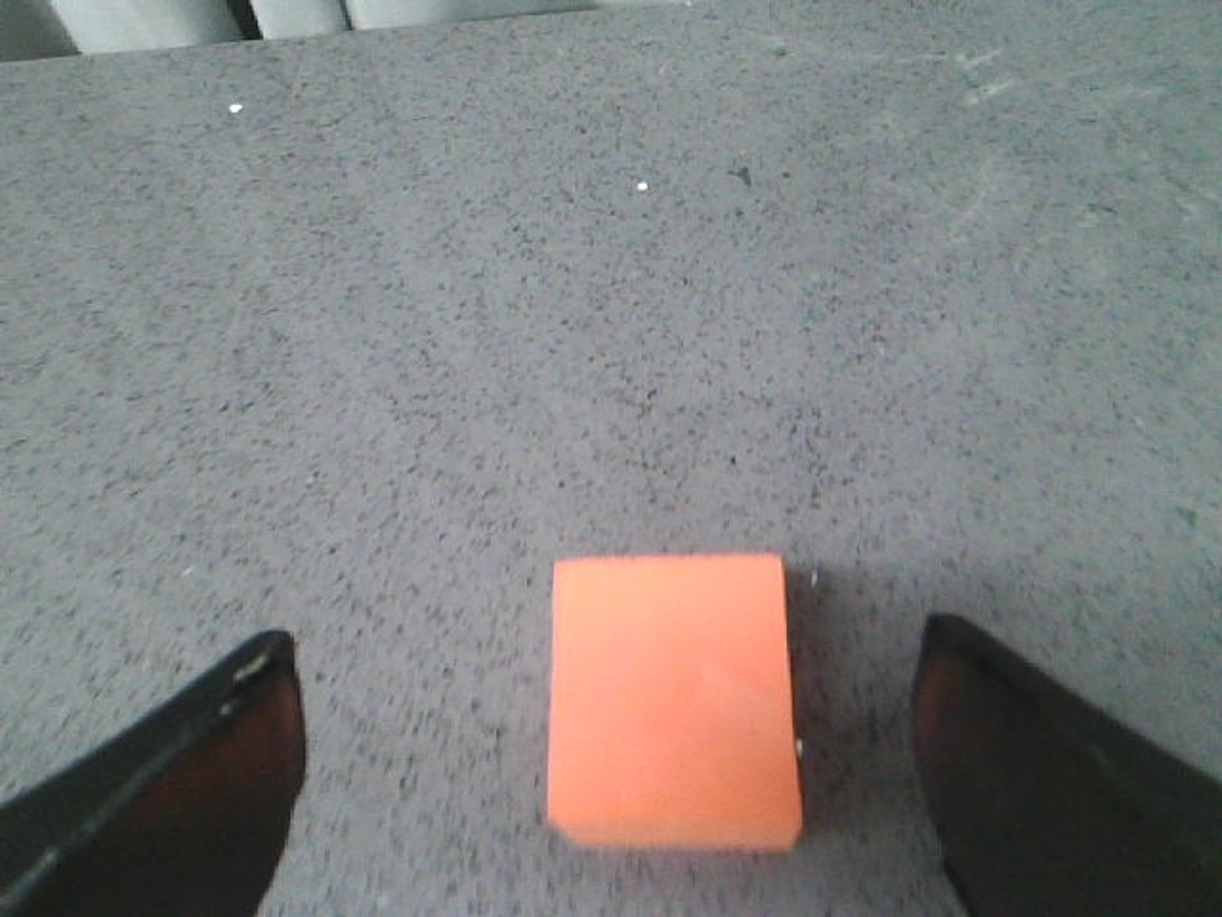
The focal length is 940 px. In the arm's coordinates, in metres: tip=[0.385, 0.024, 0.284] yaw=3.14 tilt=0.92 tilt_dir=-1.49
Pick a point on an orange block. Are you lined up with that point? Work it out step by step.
Orange block: at (673, 696)
Where the gripper would land, going straight down: (685, 844)
Gap right in the image ≈ -0.001 m
Gap up in the image ≈ 0.032 m
Image right, in the arm's axes = (cos(yaw), sin(yaw)) = (cos(3.14), sin(3.14)) = (-1.000, 0.002)
Image up, in the arm's axes = (-sin(yaw), cos(yaw)) = (-0.002, -1.000)
Move = gap right * image right + gap up * image up = -0.001 * (-1.000, 0.002) + 0.032 * (-0.002, -1.000) = (0.001, -0.032) m
Goal = tip + move = (0.385, 0.024) + (0.001, -0.032) = (0.386, -0.008) m
Length of the move = sqrt(0.001^2 + (-0.032)^2) = 0.032 m
Lined up (within 0.02 m)? 0.032 >= 0.02, so no
